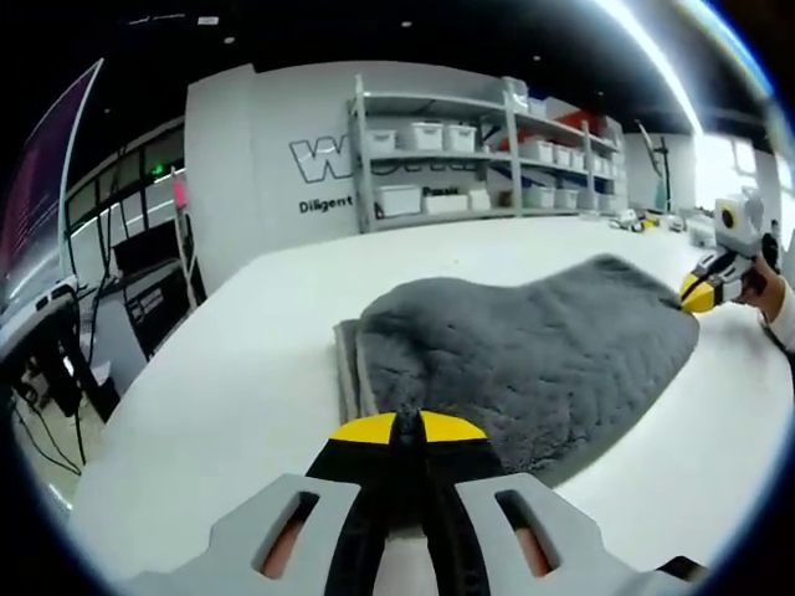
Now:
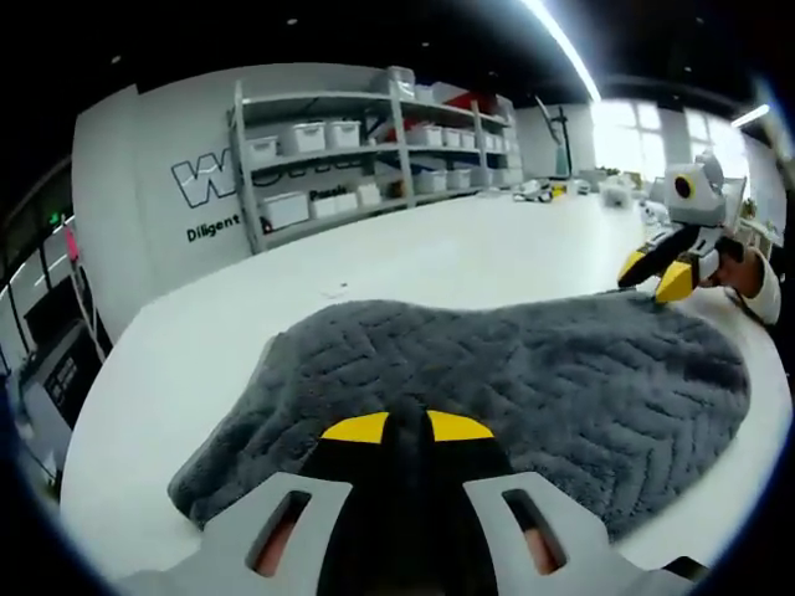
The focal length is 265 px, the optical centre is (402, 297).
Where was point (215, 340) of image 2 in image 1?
[347, 280]
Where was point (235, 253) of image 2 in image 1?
[344, 230]
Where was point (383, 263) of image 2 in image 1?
[488, 254]
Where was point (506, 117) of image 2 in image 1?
[614, 141]
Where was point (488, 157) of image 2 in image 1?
[596, 180]
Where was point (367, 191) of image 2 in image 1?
[477, 196]
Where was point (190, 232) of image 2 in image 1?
[303, 205]
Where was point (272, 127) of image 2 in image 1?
[392, 121]
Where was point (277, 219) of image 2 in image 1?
[390, 207]
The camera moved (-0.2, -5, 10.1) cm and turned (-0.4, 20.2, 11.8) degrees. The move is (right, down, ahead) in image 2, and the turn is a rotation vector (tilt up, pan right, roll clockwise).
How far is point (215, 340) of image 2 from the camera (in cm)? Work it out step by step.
In image 1: (347, 280)
Lens distortion: too large to triangulate
Estimated depth ~ 26.2 cm
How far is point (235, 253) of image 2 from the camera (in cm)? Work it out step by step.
In image 1: (344, 230)
Lens distortion: too large to triangulate
Estimated depth ~ 203.7 cm
